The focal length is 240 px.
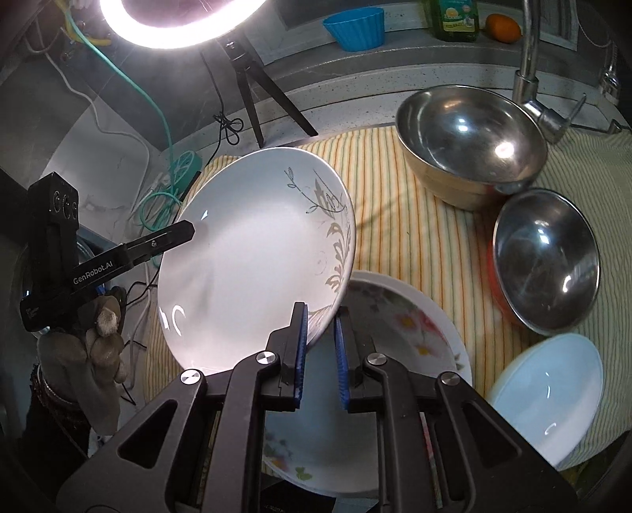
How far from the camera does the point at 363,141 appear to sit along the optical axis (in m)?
0.289

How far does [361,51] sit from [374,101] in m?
0.100

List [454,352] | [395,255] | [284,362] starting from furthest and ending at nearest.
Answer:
[395,255], [454,352], [284,362]

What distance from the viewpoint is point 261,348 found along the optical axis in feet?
0.477

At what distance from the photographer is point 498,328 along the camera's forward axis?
0.155m

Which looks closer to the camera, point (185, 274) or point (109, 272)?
point (109, 272)

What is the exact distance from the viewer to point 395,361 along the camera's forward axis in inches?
2.99

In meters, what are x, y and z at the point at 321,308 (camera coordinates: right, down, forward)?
(0.002, 0.033, 0.134)

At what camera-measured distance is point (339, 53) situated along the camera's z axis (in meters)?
0.333

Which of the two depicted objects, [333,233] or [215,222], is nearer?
[333,233]

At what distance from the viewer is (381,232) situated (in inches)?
8.93

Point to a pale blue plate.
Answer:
(549, 390)

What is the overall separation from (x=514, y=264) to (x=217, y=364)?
23.3cm

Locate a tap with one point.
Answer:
(533, 79)

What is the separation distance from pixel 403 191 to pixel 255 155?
148 millimetres

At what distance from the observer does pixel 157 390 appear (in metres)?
0.260

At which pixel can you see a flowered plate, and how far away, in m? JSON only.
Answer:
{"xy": [399, 315], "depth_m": 0.166}

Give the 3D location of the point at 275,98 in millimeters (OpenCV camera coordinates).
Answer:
(-64, -229, 314)

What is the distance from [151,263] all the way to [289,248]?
16.06 inches

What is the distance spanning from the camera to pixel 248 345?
151 mm
